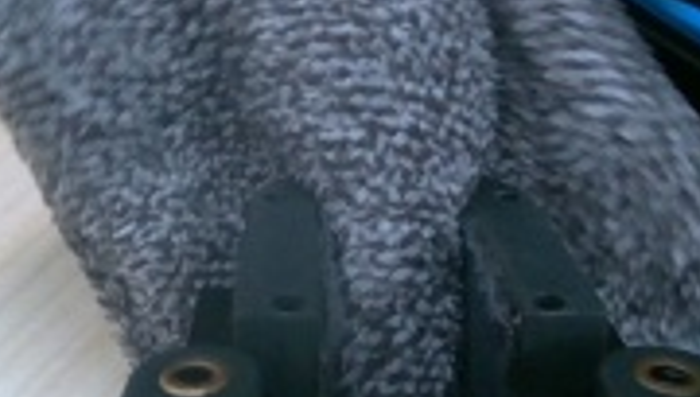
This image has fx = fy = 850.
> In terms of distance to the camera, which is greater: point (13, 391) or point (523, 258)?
point (13, 391)
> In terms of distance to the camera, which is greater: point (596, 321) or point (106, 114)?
point (106, 114)
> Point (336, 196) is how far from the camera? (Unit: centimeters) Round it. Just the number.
9
